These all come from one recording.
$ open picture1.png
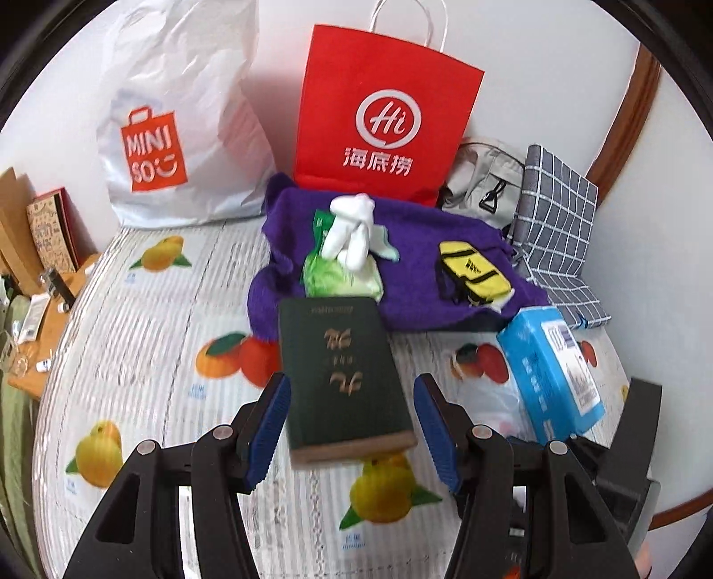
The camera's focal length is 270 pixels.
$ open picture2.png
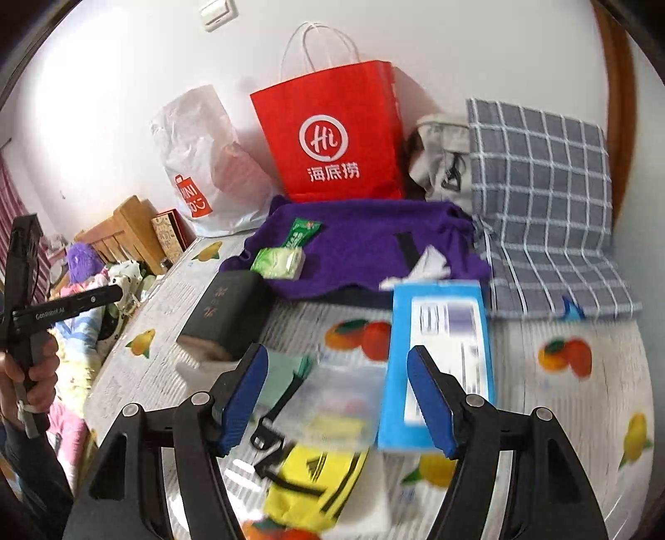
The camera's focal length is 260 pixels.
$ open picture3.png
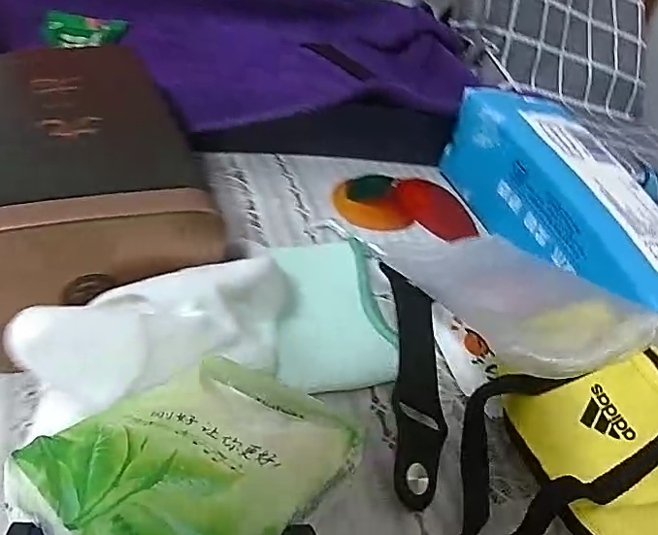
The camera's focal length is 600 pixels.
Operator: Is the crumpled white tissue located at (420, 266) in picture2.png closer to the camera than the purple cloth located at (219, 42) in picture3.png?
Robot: Yes.
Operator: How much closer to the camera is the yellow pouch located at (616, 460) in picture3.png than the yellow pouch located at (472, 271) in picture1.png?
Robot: 5.7 inches.
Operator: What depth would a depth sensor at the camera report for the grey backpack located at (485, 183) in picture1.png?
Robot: 15.1 inches.
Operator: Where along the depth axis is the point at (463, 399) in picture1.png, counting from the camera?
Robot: 9.7 inches.
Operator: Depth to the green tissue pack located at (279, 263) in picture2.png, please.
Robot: 14.3 inches.
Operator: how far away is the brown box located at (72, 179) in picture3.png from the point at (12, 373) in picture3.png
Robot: 2.8 inches.
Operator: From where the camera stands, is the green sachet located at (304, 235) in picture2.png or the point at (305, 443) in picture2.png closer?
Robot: The point at (305, 443) in picture2.png.
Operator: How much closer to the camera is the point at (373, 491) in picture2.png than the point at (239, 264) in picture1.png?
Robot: 5.8 inches.
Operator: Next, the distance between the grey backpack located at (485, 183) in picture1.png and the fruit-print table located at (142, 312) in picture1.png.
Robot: 20.3 inches.
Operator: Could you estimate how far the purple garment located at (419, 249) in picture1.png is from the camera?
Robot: 14.5 inches.
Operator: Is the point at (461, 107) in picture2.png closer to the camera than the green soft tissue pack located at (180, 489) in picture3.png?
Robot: No.
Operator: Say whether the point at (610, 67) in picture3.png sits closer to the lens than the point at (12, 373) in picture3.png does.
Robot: No.
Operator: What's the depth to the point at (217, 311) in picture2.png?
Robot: 10.8 inches.
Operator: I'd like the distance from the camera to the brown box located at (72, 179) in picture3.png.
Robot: 6.2 inches.
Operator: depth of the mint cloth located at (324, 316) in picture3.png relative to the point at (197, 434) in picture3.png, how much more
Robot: 4.6 inches.
